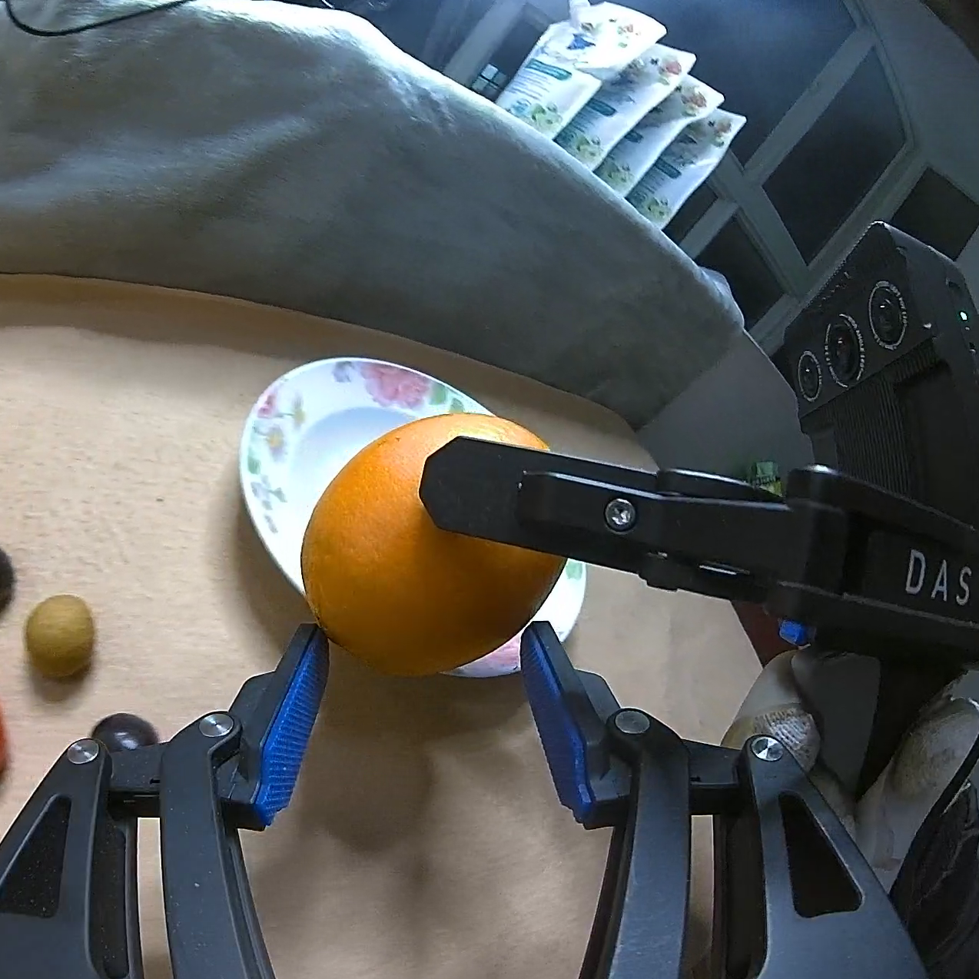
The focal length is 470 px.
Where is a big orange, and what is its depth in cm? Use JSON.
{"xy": [413, 598], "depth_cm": 10.1}
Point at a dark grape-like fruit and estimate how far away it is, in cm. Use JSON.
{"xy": [122, 730], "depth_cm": 10.6}
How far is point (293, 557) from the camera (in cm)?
16.4
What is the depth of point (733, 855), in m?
0.05
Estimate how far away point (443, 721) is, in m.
0.18
